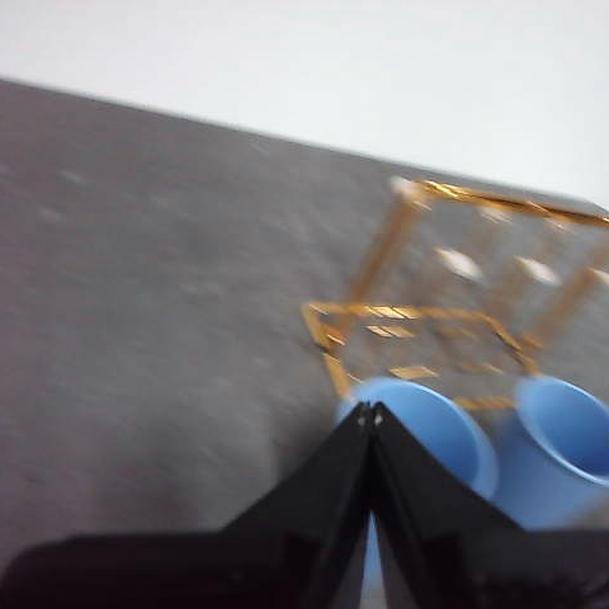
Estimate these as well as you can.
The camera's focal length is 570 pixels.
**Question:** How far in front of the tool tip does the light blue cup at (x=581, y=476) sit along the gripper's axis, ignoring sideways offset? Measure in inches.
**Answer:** 6.2 inches

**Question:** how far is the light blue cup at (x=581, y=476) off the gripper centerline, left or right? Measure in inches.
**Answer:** right 4.7 inches

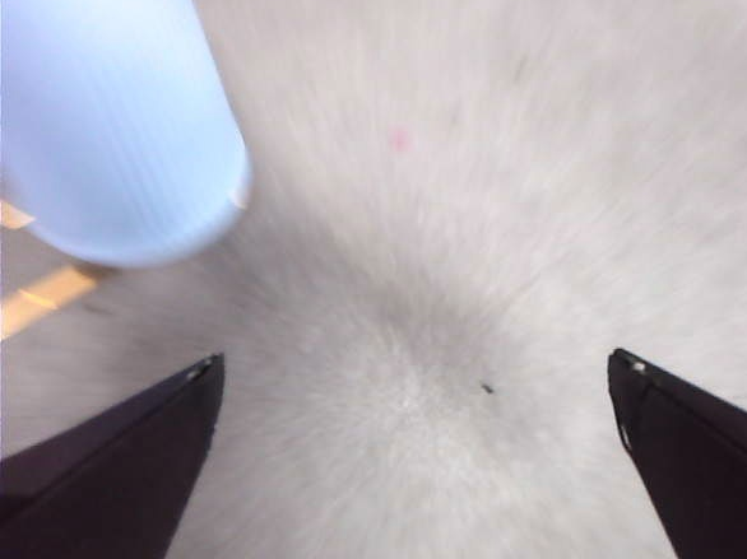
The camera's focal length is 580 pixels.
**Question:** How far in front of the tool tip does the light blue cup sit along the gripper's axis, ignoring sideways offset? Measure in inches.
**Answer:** 1.9 inches

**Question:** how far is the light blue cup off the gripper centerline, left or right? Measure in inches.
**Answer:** left 3.3 inches

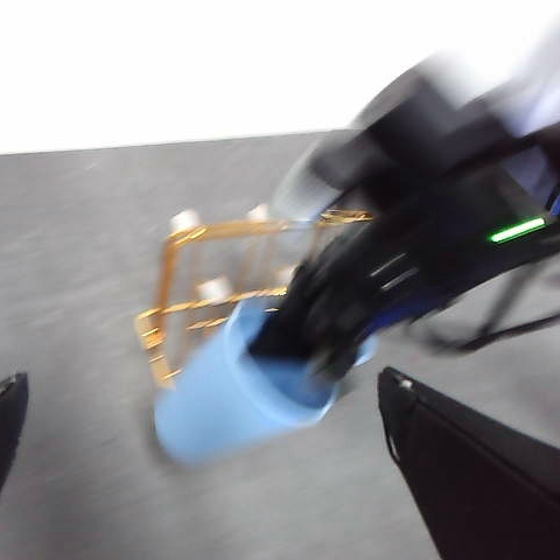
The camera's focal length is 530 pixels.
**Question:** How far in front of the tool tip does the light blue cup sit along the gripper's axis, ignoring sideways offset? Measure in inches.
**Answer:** 7.0 inches

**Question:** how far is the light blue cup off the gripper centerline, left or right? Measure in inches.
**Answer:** right 0.8 inches

